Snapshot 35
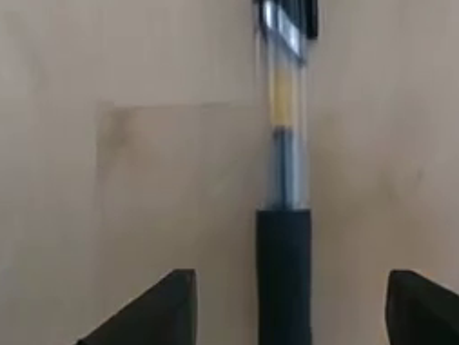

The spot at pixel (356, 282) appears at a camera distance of 12.7 cm.
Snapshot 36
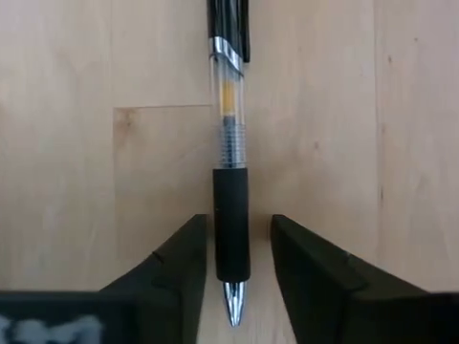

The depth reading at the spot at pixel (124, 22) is 10.5 cm.
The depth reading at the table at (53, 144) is 10.4 cm.
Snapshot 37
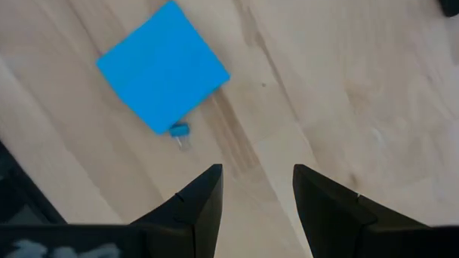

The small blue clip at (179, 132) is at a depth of 21.1 cm.
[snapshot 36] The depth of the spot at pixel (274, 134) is 10.7 cm.
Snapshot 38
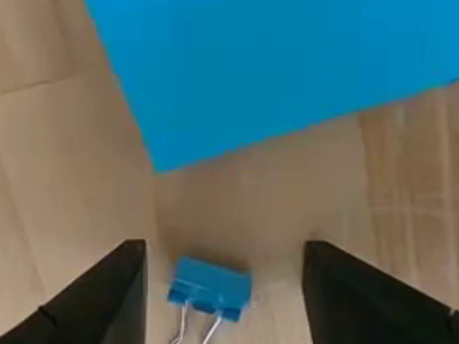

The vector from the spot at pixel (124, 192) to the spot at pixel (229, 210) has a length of 2.1 cm.
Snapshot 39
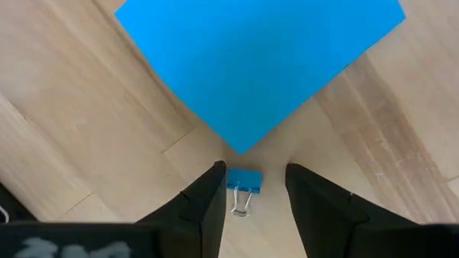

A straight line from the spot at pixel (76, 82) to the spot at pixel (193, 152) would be 4.7 cm long.
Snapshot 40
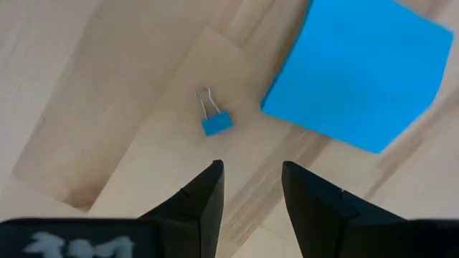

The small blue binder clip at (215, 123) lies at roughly 12.6 cm from the camera.
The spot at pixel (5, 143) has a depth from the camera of 12.7 cm.
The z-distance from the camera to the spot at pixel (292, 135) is 13.3 cm.
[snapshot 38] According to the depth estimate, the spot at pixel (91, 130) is 10.3 cm from the camera.
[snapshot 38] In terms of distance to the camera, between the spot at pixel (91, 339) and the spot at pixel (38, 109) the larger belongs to the spot at pixel (38, 109).
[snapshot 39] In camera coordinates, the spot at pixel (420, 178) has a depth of 8.6 cm.
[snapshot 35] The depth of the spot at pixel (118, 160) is 13.0 cm.
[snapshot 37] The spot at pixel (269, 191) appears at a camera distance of 23.8 cm.
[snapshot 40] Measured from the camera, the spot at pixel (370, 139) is 12.4 cm away.
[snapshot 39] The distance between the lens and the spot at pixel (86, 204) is 9.5 cm.
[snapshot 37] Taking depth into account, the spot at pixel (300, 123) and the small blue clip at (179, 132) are 10.9 cm apart.
